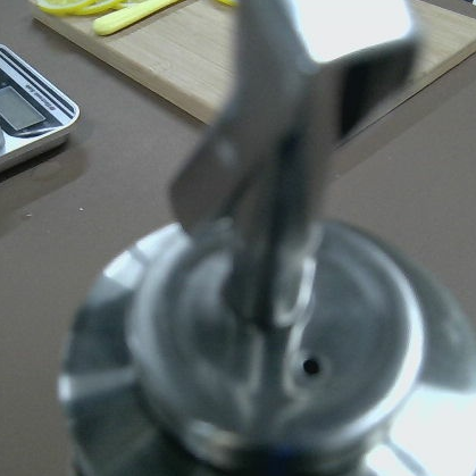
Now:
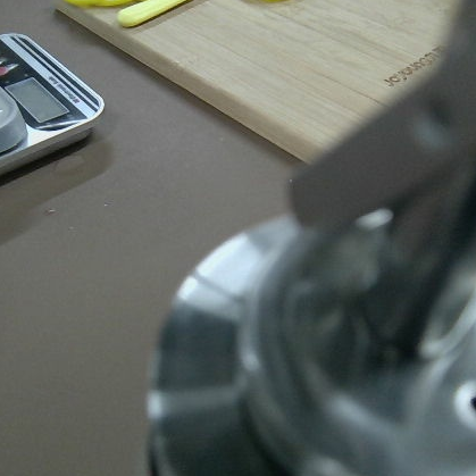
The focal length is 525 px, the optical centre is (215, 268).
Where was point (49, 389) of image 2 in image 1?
[25, 386]
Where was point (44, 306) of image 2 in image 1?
[21, 307]
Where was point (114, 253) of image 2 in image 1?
[89, 255]
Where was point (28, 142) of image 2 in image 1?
[6, 149]
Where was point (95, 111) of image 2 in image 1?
[71, 118]
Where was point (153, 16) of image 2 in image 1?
[128, 24]
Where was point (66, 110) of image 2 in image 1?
[42, 118]
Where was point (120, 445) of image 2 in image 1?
hidden
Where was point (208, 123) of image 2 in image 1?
[181, 128]
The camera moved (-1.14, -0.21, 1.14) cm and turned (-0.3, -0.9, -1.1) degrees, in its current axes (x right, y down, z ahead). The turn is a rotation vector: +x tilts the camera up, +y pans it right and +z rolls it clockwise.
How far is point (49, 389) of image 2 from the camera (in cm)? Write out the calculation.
In image 1: (25, 386)
Lens distortion: small
Corrected for the turn = (25, 386) rotated by (0.3, 0.9, 1.1) degrees = (32, 379)
Parallax in x = 32 − 49 = -17 px
Pixels from centre = 32 − 215 = -183 px
Depth = (focal length × move right − pixels from centre × move ahead) / parallax = (525 × (-1.14) − (-183) × 1.14) / (-17) = (-598.5 − (-208.62)) / (-17) = -389.88 / (-17) = 22.9 cm
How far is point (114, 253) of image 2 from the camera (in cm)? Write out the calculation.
In image 1: (89, 255)
Lens distortion: small
Corrected for the turn = (89, 255) rotated by (0.3, 0.9, 1.1) degrees = (98, 250)
Parallax in x = 98 − 114 = -16 px
Pixels from centre = 98 − 215 = -117 px
Depth = (focal length × move right − pixels from centre × move ahead) / parallax = (525 × (-1.14) − (-117) × 1.14) / (-16) = (-598.5 − (-133.38)) / (-16) = -465.12 / (-16) = 29.1 cm
